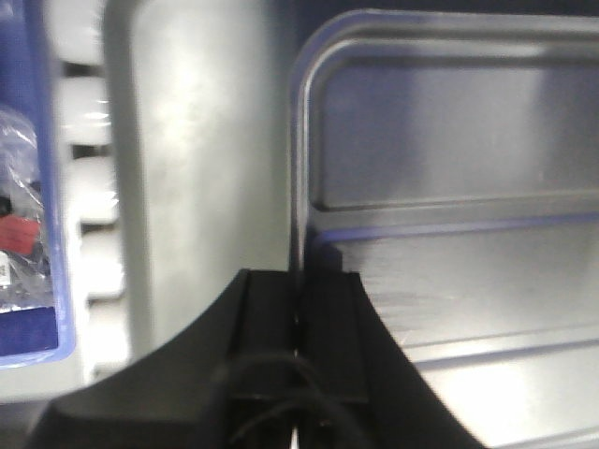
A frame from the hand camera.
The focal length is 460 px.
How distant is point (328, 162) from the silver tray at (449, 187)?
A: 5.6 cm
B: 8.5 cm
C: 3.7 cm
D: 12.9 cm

C

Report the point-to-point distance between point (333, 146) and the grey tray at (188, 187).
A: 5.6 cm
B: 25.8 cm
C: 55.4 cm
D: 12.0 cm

D

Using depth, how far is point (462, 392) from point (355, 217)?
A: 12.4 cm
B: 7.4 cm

B

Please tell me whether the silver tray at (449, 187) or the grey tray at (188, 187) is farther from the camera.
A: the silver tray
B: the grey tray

B

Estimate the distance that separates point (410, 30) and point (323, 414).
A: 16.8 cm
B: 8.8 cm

B

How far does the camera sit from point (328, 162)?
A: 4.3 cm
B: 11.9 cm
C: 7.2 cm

B

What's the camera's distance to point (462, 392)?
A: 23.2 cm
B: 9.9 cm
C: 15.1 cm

C

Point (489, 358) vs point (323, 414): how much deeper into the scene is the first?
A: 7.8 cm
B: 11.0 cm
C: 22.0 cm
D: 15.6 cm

A

